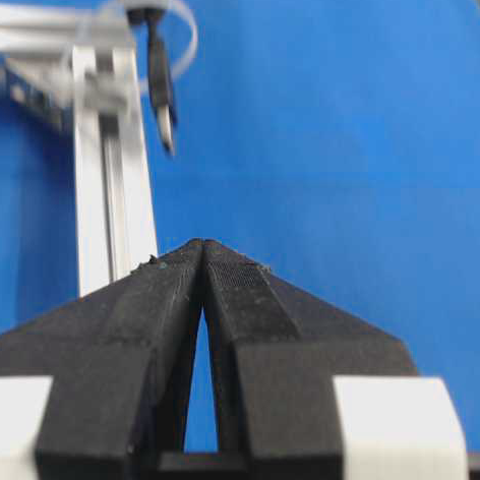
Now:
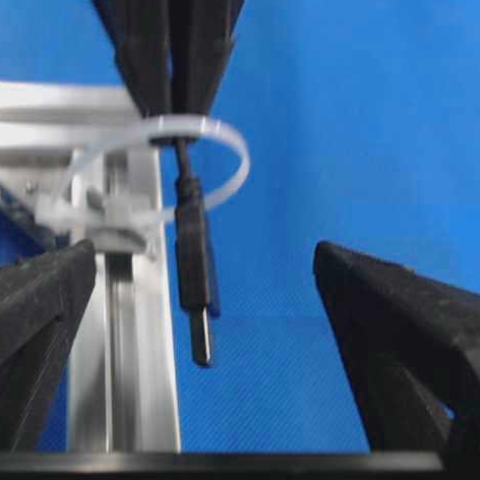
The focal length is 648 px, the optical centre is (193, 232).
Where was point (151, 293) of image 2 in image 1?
[131, 137]
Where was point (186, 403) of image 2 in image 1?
[159, 225]
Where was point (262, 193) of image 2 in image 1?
[215, 100]
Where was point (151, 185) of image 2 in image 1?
[130, 73]
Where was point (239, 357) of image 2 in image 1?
[198, 199]
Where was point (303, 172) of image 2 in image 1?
[246, 88]
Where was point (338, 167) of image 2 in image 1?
[272, 85]
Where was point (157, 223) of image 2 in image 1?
[134, 92]
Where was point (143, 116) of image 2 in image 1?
[125, 0]
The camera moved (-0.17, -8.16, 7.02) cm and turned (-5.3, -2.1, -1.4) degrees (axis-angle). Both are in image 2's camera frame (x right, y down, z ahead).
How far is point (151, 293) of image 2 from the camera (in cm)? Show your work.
Same point in image 1: (131, 137)
Lens distortion: small
With the camera's turn undone = (131, 137) rotated by (5.3, 2.1, 1.4) degrees = (157, 74)
Disparity in y = 74 - 293 = -219 px
Pixels from centre = 74 - 232 = -158 px
Depth = (focal length * move down - pixels from centre * move ahead) / disparity = (648 * (-8.16) - (-158) * 7.02) / (-219) = (-5287.68 - (-1109.16)) / (-219) = -4178.52 / (-219) = 19.1 cm
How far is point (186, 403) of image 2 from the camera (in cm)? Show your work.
Same point in image 1: (159, 225)
Lens distortion: small
With the camera's turn undone = (159, 225) rotated by (5.3, 2.1, 1.4) degrees = (184, 164)
Disparity in y = 164 - 403 = -239 px
Pixels from centre = 164 - 232 = -68 px
Depth = (focal length * move down - pixels from centre * move ahead) / disparity = (648 * (-8.16) - (-68) * 7.02) / (-239) = (-5287.68 - (-477.36)) / (-239) = -4810.32 / (-239) = 20.1 cm
